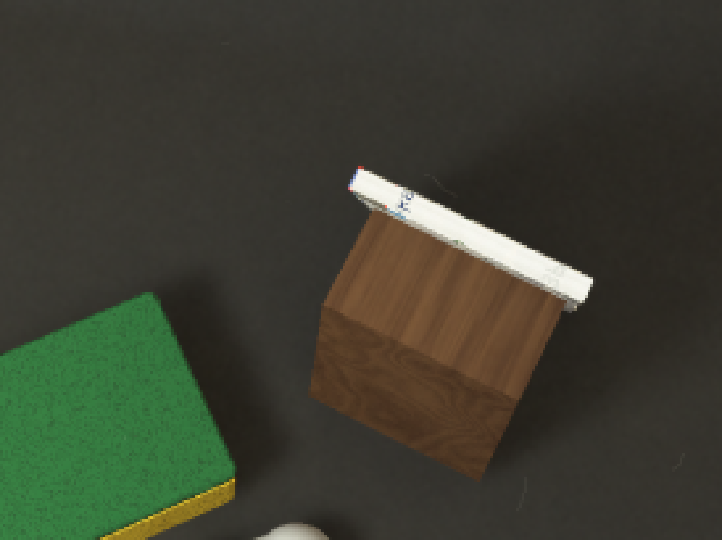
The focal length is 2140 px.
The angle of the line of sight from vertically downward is 19°.
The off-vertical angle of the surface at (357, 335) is 1°.
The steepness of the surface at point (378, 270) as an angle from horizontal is 0°.
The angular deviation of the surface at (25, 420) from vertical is 90°.
